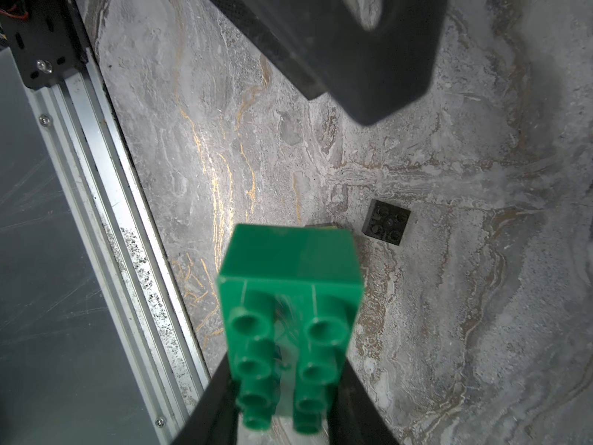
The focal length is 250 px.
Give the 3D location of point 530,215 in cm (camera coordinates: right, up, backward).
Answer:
(21.6, 0.6, -24.0)

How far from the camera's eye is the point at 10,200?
0.270 meters

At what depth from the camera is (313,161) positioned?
9.65 inches

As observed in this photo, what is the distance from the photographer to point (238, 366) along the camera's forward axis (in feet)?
0.214

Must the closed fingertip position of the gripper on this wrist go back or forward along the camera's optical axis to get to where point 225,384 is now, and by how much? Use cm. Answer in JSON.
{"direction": "back", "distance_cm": 2.3}

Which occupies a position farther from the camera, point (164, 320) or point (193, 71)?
point (164, 320)

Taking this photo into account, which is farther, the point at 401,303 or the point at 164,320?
the point at 164,320

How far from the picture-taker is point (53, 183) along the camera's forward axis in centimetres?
26.5

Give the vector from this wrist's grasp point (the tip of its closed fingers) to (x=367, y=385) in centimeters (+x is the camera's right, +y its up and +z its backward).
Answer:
(7.9, -11.4, -17.6)

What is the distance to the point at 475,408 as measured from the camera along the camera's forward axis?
0.879 ft

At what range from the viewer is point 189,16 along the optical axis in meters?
0.233

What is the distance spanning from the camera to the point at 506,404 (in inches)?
10.45

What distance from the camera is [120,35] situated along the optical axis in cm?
24.0

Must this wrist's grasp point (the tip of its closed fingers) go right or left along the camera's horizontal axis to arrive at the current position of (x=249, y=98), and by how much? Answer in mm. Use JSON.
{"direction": "left", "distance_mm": 43}

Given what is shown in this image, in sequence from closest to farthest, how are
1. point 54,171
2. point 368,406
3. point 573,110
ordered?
point 368,406
point 573,110
point 54,171

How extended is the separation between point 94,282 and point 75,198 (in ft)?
0.296

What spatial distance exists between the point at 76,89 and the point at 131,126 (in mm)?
73

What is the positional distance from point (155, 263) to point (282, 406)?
0.250 m

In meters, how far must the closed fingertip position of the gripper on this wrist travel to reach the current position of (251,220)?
0.175

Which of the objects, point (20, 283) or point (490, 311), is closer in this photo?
point (490, 311)

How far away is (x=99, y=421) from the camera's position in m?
0.303

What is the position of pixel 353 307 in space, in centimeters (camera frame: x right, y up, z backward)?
(1.2, -1.8, -5.6)

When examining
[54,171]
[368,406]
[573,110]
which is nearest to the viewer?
[368,406]

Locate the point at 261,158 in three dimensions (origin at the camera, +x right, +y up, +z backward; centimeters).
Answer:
(-3.6, 6.0, -24.8)

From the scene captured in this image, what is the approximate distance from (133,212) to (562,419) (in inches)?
19.09

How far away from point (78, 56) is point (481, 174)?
411mm

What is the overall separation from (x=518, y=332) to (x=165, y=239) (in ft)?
1.217
